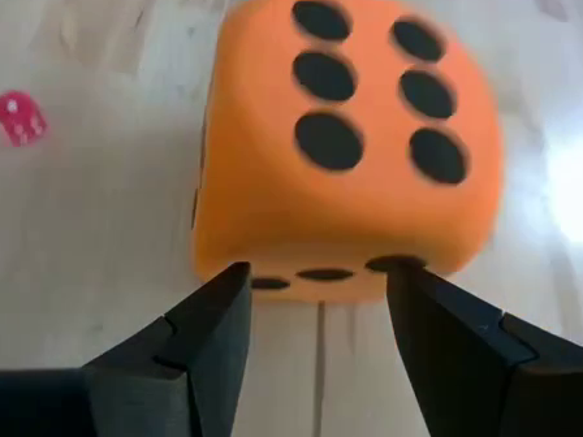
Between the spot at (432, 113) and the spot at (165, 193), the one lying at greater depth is the spot at (165, 193).
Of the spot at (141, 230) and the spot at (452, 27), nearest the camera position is the spot at (141, 230).
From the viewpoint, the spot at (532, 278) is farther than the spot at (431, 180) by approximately 3.9 inches.
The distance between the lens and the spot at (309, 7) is 4.3 inches.
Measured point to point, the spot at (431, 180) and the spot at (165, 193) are 4.2 inches apart.
